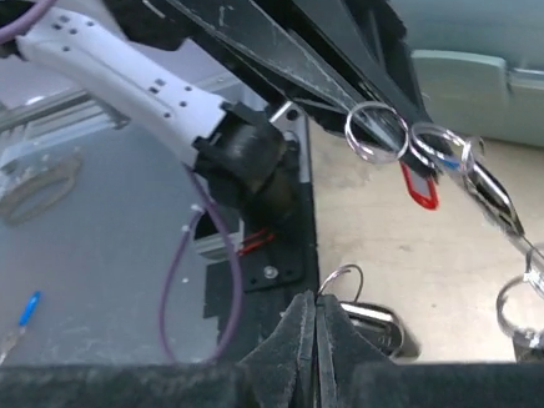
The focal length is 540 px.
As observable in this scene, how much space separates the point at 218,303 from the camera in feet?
1.941

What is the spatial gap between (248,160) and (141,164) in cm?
31.8

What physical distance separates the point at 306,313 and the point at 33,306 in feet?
2.220

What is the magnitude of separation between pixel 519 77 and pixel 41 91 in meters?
0.841

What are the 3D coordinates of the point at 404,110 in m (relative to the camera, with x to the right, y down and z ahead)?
(0.046, -0.033, 0.185)

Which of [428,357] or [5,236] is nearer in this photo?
[428,357]

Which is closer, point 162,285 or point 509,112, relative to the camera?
point 509,112

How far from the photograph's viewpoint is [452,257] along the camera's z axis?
51.3 centimetres

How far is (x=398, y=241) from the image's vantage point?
54.8 centimetres

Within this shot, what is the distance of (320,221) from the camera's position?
605 millimetres

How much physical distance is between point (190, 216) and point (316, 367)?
61.0cm

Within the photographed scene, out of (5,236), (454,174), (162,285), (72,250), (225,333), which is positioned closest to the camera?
(454,174)

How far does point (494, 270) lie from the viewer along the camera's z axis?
48.7 cm

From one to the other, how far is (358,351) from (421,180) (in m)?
0.111

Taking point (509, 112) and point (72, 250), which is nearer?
point (509, 112)

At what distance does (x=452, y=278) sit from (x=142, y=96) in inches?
13.22

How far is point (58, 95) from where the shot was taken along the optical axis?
99.0cm

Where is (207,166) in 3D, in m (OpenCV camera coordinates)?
(-0.060, -0.036, 0.523)

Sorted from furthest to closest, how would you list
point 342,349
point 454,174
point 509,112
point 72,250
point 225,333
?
point 72,250
point 225,333
point 509,112
point 454,174
point 342,349

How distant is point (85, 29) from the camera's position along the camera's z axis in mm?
515

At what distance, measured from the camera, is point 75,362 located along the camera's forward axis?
630 mm

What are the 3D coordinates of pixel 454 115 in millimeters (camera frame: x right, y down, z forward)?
(194, -94, 557)

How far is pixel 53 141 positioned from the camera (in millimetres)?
920
